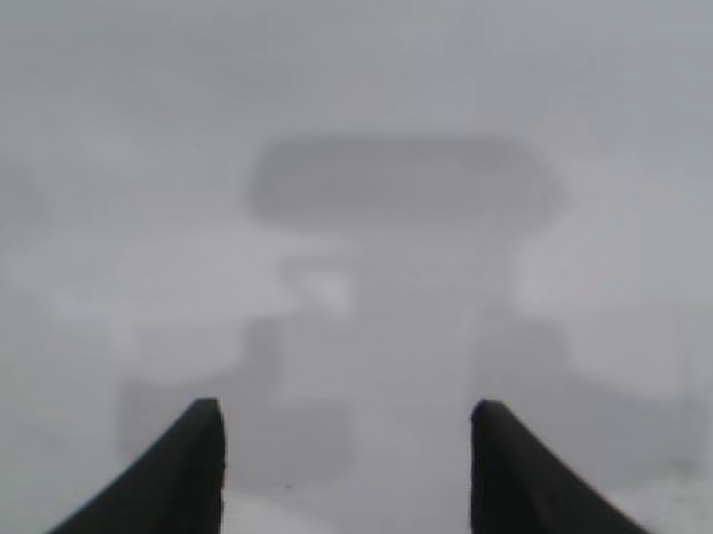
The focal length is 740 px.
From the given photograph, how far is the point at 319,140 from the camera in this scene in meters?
0.236

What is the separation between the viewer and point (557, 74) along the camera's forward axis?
23.4 centimetres

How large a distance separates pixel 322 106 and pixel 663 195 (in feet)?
0.355

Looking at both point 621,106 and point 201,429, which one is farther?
point 621,106

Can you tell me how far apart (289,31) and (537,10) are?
0.081 m

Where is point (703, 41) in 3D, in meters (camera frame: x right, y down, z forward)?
(0.108, -0.070, 0.233)

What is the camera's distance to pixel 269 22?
0.245 metres

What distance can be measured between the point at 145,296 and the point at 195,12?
9.7 cm

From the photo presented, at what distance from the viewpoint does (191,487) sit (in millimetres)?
98

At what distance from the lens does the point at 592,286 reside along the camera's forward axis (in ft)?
0.724

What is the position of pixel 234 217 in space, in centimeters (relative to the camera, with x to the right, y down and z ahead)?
(-3.9, -1.6, 23.4)

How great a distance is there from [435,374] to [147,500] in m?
0.140

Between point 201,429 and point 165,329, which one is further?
point 165,329

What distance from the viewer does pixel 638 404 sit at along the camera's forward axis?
214 mm

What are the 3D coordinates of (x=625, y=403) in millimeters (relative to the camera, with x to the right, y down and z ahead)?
(77, 39, 214)

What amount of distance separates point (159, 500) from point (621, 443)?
0.525 feet

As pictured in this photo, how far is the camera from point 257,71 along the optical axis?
24.3cm

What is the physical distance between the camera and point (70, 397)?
0.228 m

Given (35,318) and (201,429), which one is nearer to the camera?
(201,429)

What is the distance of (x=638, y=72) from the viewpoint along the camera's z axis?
232mm

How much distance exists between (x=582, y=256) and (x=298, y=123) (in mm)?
98
